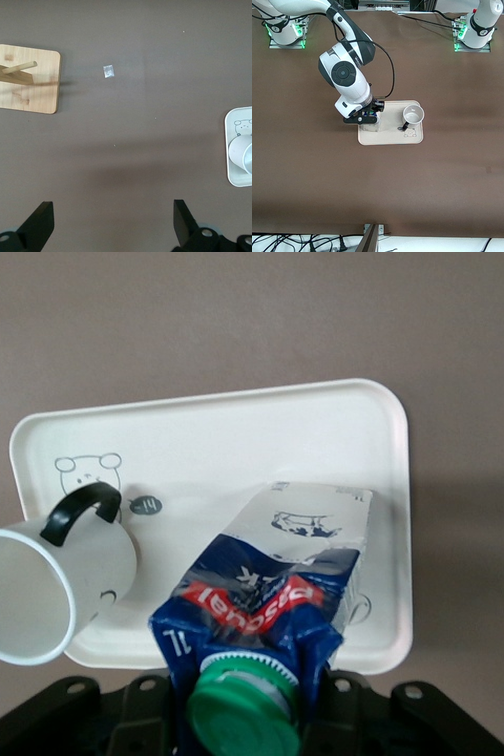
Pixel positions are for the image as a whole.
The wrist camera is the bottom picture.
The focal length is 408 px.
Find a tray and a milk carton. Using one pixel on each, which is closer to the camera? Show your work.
Tray: at (297, 420), depth ≈ 28.5 cm
Milk carton: at (265, 579), depth ≈ 14.4 cm
Compare the depths: 14.4 < 28.5
Answer: milk carton
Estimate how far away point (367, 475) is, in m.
0.286
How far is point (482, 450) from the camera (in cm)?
27.3
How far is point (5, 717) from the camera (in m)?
0.098
